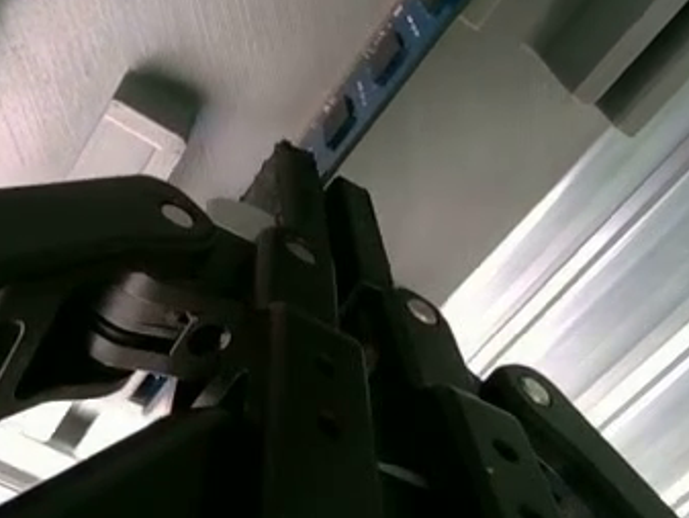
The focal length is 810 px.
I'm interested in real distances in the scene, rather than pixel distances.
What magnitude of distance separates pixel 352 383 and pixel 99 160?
3.51 inches

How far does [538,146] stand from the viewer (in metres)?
0.178

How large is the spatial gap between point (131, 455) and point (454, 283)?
0.127m

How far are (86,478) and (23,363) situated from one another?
0.030 metres

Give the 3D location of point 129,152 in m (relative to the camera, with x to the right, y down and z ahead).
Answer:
(-0.043, -0.021, 0.160)

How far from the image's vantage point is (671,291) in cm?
20.4

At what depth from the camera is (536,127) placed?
17.5 centimetres

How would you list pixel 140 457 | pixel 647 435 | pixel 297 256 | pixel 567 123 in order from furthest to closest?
pixel 647 435 > pixel 567 123 > pixel 297 256 > pixel 140 457

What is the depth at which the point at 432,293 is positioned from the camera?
197 mm

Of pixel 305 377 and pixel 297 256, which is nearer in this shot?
pixel 305 377

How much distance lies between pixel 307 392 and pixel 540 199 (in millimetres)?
110

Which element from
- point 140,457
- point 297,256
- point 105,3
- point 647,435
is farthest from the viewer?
point 647,435

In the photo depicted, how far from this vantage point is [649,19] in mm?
139

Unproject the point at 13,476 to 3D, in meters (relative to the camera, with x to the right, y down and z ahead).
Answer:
(-0.098, 0.065, 0.231)

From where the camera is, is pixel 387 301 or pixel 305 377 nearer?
pixel 305 377

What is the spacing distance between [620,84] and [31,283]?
0.107m

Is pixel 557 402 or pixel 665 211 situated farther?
pixel 665 211

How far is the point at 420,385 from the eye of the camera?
4.33 inches

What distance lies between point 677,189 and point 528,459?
0.363 ft

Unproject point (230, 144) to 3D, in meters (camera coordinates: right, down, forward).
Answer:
(-0.025, -0.024, 0.172)

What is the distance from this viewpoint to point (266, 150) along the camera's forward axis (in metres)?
0.173

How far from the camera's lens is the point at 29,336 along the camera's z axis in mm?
97

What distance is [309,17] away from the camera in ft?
0.521
